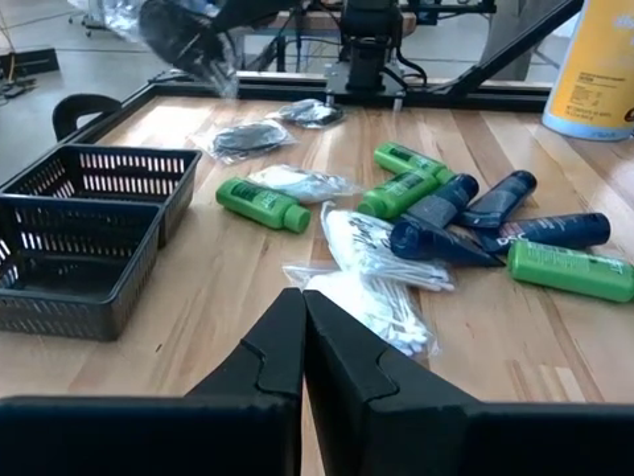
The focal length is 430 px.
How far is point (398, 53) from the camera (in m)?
0.710
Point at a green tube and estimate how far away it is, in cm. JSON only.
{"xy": [552, 266], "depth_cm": 33.1}
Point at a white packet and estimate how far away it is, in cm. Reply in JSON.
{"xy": [308, 185], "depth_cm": 44.2}
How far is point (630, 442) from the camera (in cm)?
3.5
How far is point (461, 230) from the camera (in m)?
0.407
